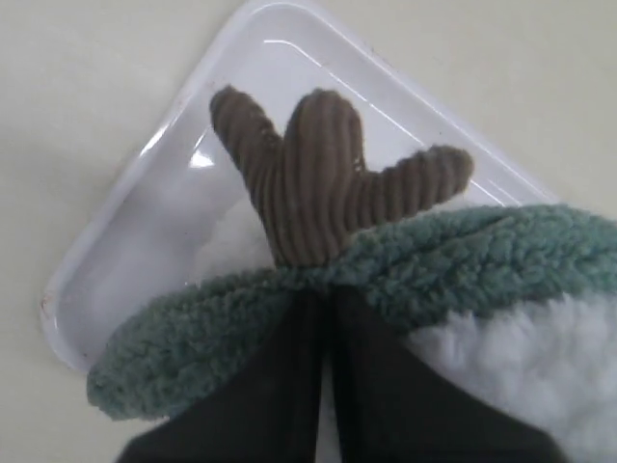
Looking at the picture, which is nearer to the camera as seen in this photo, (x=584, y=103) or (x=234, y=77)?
(x=234, y=77)

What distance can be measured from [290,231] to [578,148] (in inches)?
8.81

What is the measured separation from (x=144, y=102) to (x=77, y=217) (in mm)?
58

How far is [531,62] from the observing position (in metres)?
0.261

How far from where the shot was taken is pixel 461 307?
10.8 cm

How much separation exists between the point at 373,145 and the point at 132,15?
0.412 feet

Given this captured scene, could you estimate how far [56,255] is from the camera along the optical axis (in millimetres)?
209

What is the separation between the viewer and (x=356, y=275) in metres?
0.119

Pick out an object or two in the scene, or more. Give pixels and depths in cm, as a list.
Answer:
- green scarf [453,260]: 11.3 cm

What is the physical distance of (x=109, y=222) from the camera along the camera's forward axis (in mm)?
213

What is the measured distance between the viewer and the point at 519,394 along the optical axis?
95mm

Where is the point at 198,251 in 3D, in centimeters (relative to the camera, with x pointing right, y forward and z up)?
(-5.2, 22.4, -1.8)

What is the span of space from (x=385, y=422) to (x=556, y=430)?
50 millimetres

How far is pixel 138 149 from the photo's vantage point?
0.214 metres

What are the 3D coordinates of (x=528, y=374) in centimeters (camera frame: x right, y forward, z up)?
(4.4, 9.7, -3.2)

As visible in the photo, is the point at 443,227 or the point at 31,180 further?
the point at 31,180

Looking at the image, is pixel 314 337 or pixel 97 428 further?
pixel 97 428

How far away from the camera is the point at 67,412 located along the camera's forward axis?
216 mm
